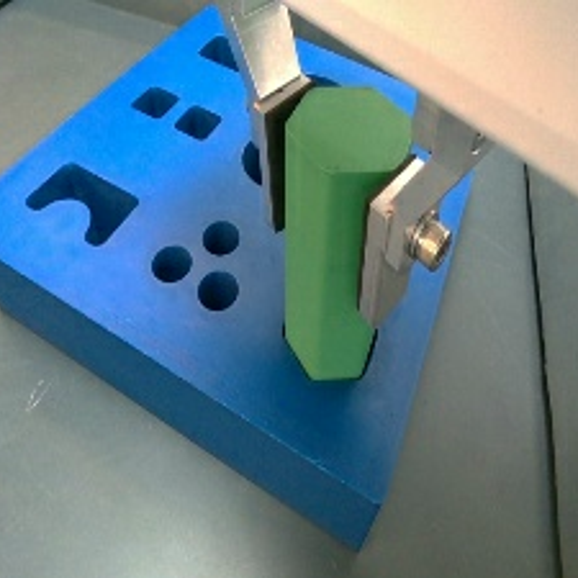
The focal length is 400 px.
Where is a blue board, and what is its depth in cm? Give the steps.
Position in the image: (134, 237)
Edge pixels: (71, 118), (391, 473)
Span in the image = √((391 − 71)² + (473 − 118)²) = 478 px
Real span ≈ 23.1 cm
Distance from the camera = focal length × real span ÷ span in the image = 400 × 23.1 ÷ 478 = 19.3 cm
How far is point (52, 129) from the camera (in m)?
0.31
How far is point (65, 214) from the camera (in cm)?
19.9
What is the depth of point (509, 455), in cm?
21.6
